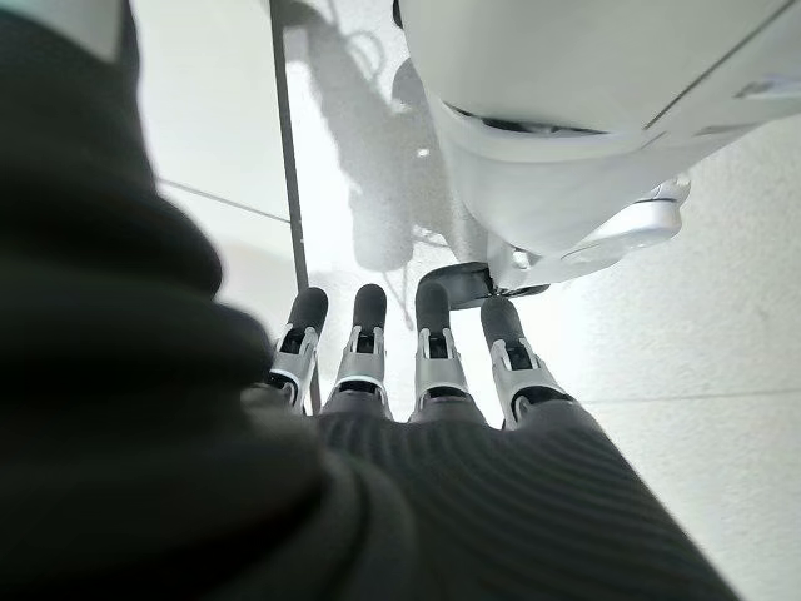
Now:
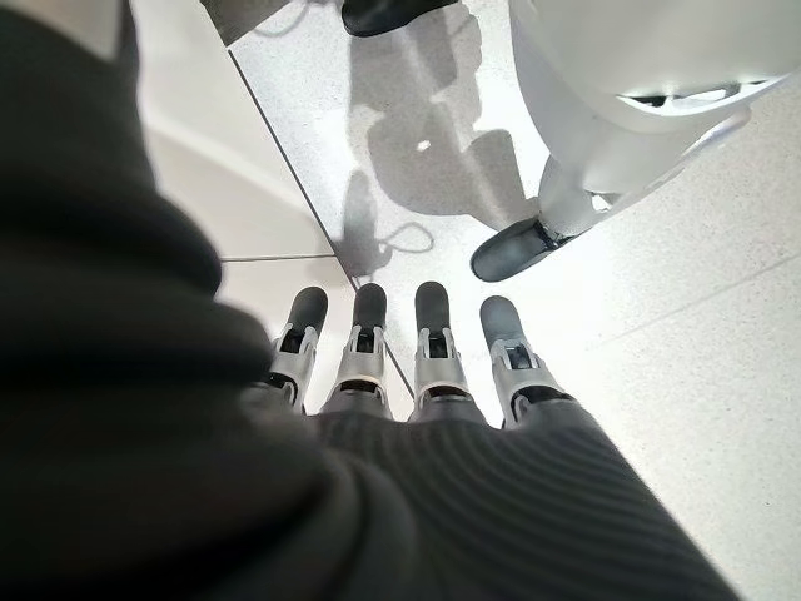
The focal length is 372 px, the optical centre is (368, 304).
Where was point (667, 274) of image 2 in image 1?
[592, 365]
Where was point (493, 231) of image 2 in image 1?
[455, 260]
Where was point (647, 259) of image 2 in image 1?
[579, 344]
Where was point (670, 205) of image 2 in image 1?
[619, 302]
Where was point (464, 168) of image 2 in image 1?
[449, 192]
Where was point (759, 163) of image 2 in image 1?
[718, 295]
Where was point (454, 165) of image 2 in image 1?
[441, 186]
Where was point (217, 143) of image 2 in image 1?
[193, 60]
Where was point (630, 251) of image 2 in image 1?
[567, 330]
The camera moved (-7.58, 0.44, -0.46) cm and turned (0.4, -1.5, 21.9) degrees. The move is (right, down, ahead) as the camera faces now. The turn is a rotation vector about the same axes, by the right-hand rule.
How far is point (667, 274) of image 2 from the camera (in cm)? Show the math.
Same point in image 1: (592, 365)
Lens distortion: small
Without the rotation = (592, 365) rotated by (-0.4, 1.5, -21.9) degrees = (613, 277)
Shift in x = 613 - 667 = -54 px
Pixels from centre = 613 - 368 = 245 px
Depth = (focal length × move right - pixels from centre × move ahead) / shift = (372 × (-7.58) - 245 × (-0.46)) / (-54) = (-2819.76 - (-112.7)) / (-54) = -2707.06 / (-54) = 50.1 cm
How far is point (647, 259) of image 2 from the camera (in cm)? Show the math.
Same point in image 1: (579, 344)
Lens distortion: small
Without the rotation = (579, 344) rotated by (-0.4, 1.5, -21.9) degrees = (592, 262)
Shift in x = 592 - 647 = -55 px
Pixels from centre = 592 - 368 = 224 px
Depth = (focal length × move right - pixels from centre × move ahead) / shift = (372 × (-7.58) - 224 × (-0.46)) / (-55) = (-2819.76 - (-103.04)) / (-55) = -2716.72 / (-55) = 49.4 cm
